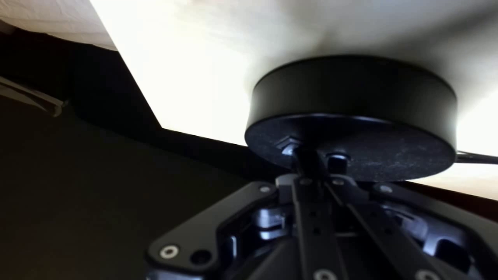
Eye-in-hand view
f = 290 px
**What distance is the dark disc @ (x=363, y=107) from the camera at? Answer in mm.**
about 122 mm

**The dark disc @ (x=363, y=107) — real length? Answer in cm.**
about 10.1 cm

